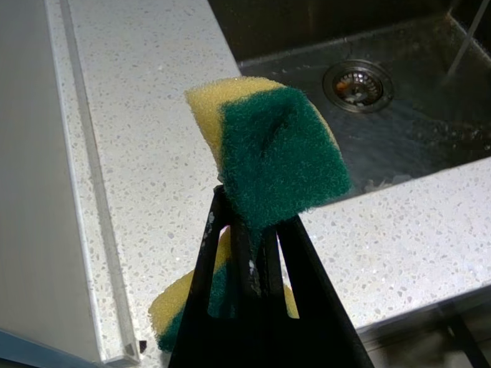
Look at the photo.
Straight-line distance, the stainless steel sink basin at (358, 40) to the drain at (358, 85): 0.100 metres.
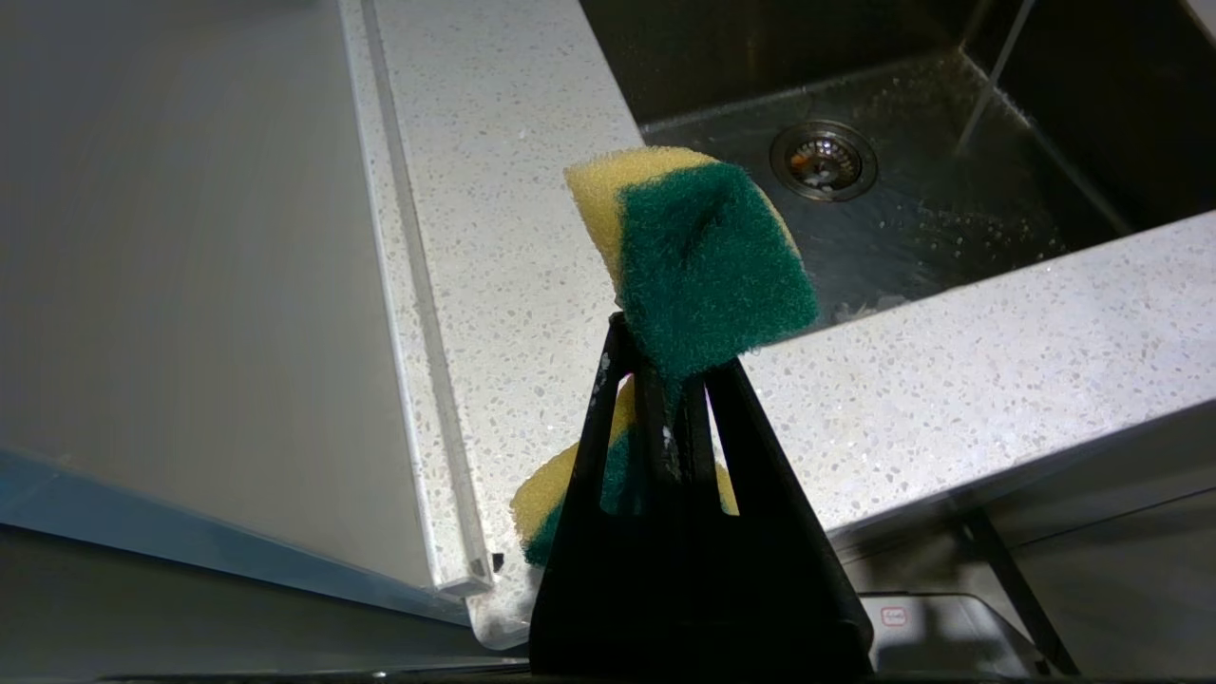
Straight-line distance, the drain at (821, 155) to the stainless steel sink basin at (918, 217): 0.124 metres.
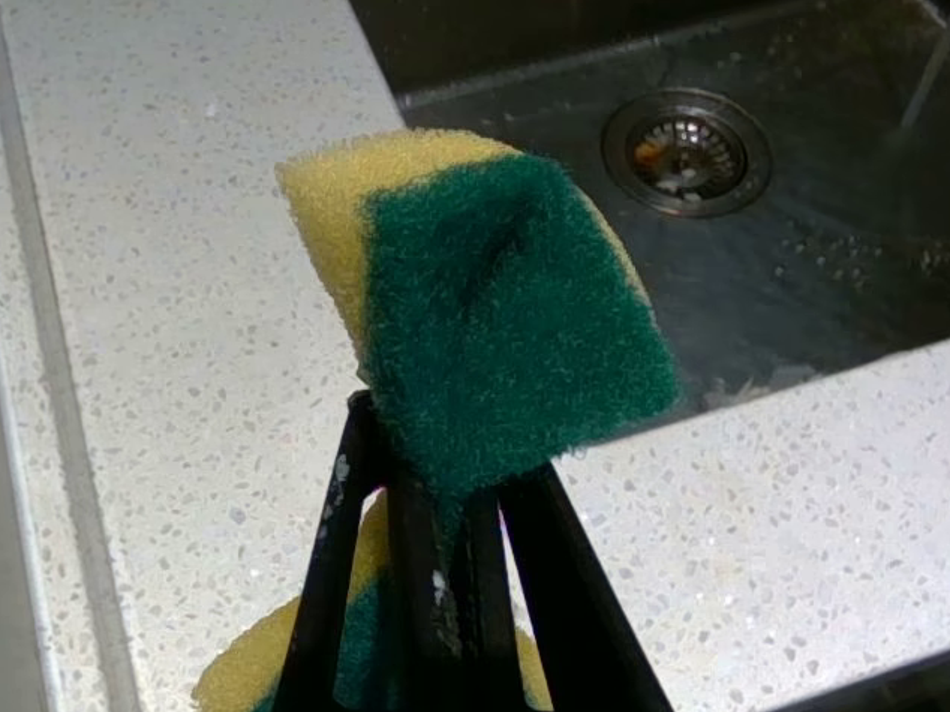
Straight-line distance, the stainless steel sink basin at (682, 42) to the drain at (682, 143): 0.092 metres.
